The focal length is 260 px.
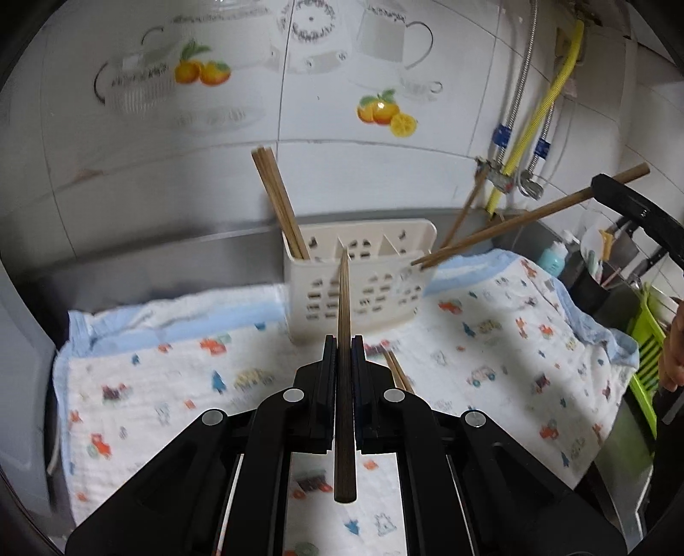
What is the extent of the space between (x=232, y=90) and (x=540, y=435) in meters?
0.600

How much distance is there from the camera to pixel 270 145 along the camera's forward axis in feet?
0.932

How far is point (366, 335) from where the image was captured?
1.192 feet

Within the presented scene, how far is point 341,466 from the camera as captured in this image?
67 millimetres

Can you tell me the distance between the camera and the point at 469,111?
343 millimetres

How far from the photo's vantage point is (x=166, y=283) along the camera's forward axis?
12.18 inches

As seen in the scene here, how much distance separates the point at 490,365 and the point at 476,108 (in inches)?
16.66

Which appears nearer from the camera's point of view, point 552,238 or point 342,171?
point 342,171

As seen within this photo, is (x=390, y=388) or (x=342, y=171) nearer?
(x=390, y=388)

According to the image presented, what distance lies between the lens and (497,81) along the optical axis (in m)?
0.311

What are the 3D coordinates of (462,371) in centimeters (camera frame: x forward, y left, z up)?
(33.5, -16.8, -13.5)

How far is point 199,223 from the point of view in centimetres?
30.9

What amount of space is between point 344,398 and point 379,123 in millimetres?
344

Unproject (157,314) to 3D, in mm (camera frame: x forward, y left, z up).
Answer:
(301, 266, -53)

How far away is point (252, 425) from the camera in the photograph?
65 mm

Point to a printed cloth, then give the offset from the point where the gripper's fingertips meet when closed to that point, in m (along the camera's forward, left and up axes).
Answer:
(140, 385), offset (0.109, 0.261, -0.103)

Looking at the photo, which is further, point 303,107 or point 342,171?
point 342,171

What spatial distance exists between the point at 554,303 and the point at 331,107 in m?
0.607

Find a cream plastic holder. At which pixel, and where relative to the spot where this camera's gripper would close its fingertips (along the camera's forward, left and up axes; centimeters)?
[359,274], offset (14.4, -1.5, 3.7)
